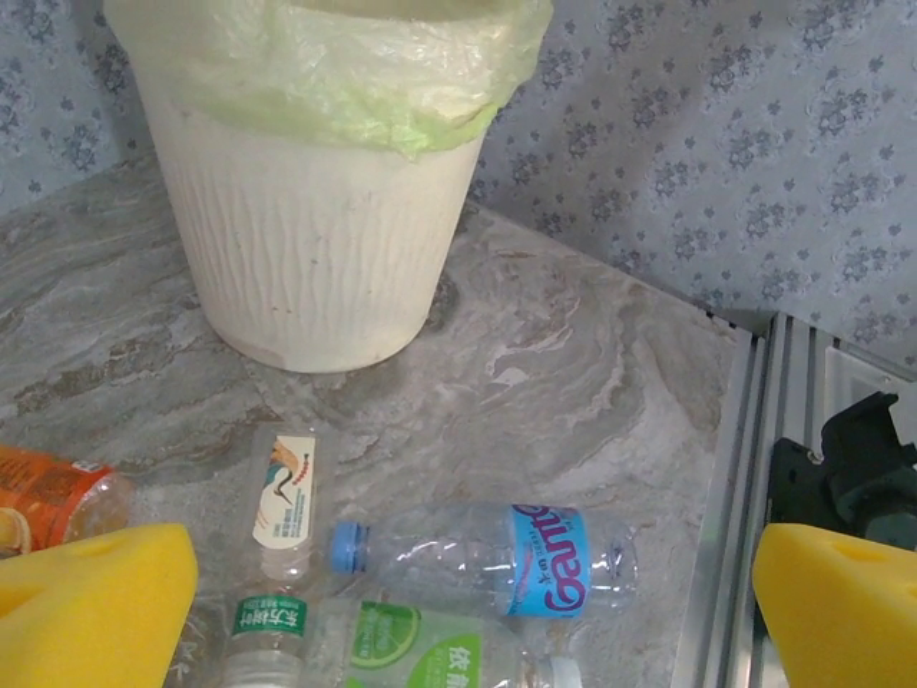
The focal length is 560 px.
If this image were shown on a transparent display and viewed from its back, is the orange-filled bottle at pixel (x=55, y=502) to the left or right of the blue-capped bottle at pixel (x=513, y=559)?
Right.
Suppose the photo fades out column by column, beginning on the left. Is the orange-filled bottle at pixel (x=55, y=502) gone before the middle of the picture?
Yes.
